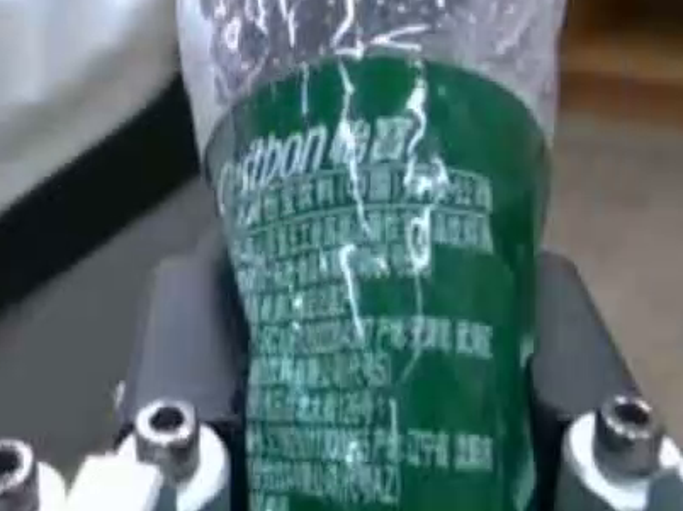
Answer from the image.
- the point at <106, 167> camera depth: 90.7 cm
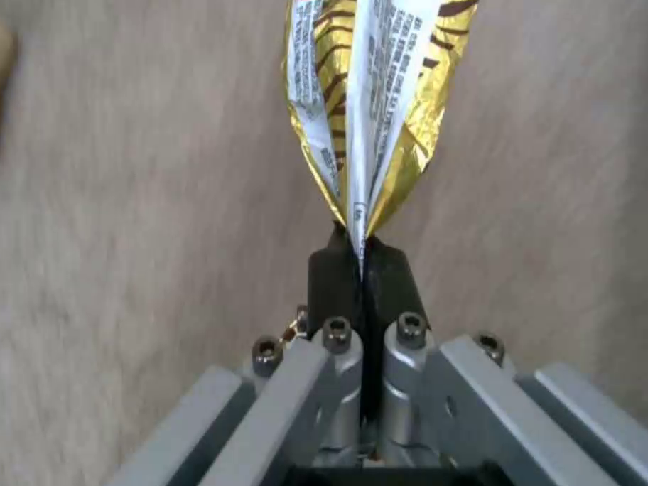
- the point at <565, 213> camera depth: 19.8 cm
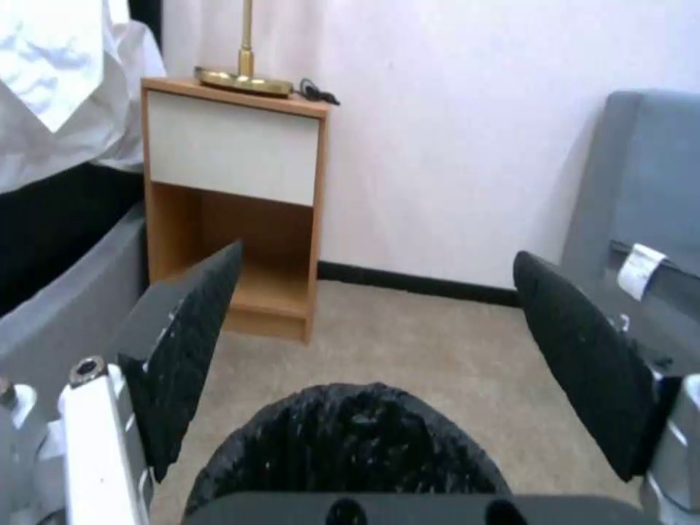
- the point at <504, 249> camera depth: 120.2 cm
